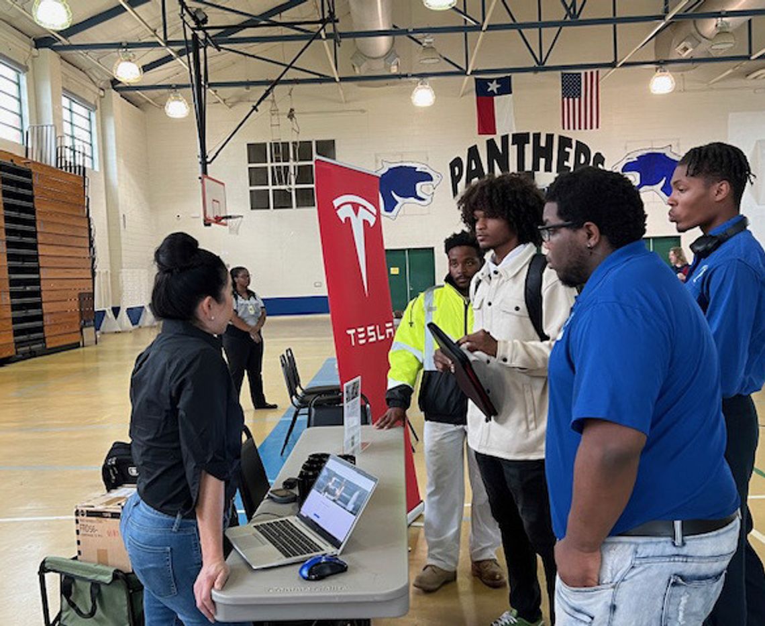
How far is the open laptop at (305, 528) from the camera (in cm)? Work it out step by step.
Edges: (250, 568), (375, 477)
Real size ≈ 38.9 cm
Size in the image = √((375 − 250)² + (568 − 477)²) = 155 px
Focal length ≈ 670 px
Depth = focal length × real size / size in the image = 670 × 38.9 / 155 = 168.1 cm
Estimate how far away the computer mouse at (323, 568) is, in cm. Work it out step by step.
Edges: (299, 575), (344, 561)
Real size ≈ 10.4 cm
Size in the image = √((344 − 299)² + (575 − 561)²) = 47 px
Depth = focal length × real size / size in the image = 670 × 10.4 / 47 = 148.3 cm
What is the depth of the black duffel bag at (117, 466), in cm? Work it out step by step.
Edges: (117, 441), (117, 489)
Real size ≈ 19.1 cm
Size in the image = 489 − 441 = 48 px
Depth = focal length × real size / size in the image = 670 × 19.1 / 48 = 266.6 cm
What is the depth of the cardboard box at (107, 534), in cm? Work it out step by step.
Edges: (123, 487), (124, 572)
Real size ≈ 29.7 cm
Size in the image = √((124 − 123)² + (572 − 487)²) = 85 px
Depth = focal length × real size / size in the image = 670 × 29.7 / 85 = 234.1 cm
